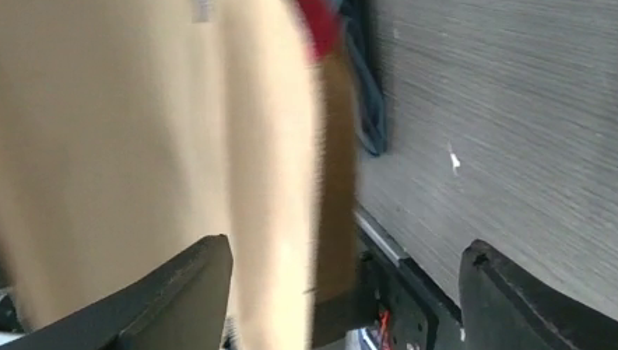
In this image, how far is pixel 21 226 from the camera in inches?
6.26

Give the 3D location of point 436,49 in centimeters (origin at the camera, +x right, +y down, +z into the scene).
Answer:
(8.6, -8.4, 40.2)

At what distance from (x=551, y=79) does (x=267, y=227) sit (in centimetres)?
20.7

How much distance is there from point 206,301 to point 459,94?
29.5cm

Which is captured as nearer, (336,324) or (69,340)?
(69,340)

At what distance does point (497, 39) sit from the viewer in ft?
1.098

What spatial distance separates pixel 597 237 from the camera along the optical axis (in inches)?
10.84

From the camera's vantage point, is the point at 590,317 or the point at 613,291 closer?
the point at 590,317

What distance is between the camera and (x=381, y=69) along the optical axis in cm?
49.5

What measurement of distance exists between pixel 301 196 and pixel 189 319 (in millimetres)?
32

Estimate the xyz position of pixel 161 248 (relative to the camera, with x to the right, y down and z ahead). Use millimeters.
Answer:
(-42, 21, 177)

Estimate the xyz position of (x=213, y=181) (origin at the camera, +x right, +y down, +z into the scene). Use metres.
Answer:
(-0.026, 0.002, 0.171)

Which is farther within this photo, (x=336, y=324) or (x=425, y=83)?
(x=425, y=83)

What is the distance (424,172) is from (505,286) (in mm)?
340

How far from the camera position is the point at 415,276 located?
47.2cm

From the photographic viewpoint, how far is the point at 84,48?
145mm

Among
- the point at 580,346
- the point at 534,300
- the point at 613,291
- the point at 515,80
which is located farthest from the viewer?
the point at 515,80

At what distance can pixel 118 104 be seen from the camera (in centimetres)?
15.5

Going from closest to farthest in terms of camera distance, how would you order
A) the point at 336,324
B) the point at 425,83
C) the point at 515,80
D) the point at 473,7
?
the point at 336,324, the point at 515,80, the point at 473,7, the point at 425,83

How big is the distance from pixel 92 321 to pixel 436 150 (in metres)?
0.348

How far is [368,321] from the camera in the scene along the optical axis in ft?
1.721

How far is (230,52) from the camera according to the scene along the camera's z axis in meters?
0.143

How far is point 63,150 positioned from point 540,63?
236 mm
